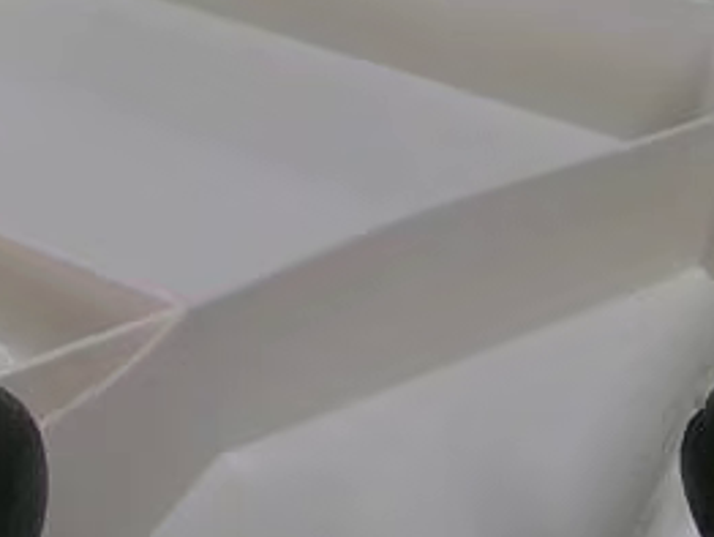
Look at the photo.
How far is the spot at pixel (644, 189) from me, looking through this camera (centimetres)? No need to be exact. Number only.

19

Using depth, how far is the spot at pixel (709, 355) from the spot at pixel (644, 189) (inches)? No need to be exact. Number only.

1

